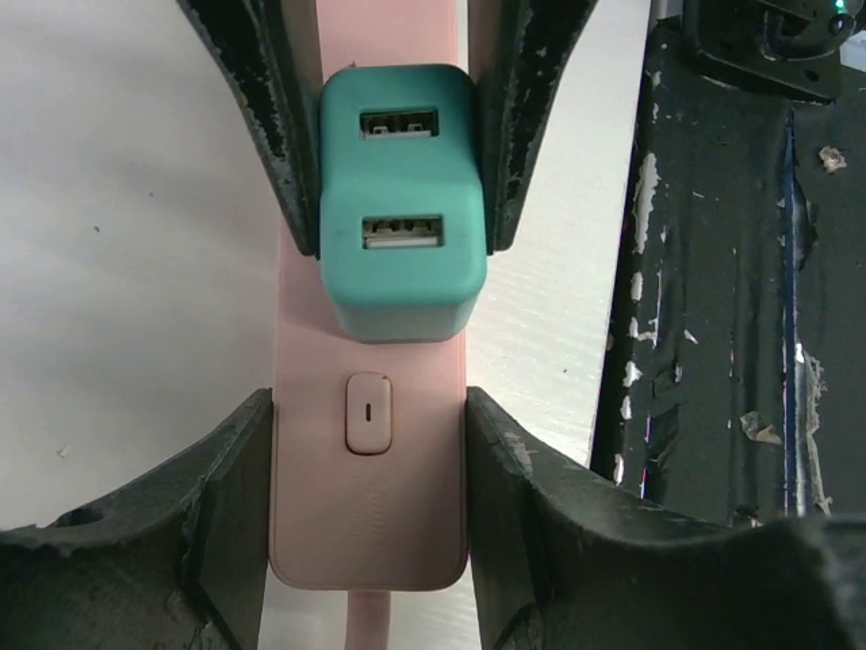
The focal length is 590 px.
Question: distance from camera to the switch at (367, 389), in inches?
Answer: 5 in

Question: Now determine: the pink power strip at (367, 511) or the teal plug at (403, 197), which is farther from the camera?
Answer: The pink power strip

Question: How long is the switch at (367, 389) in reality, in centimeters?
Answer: 2 cm

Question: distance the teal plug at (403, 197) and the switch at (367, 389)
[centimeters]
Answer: 6 cm

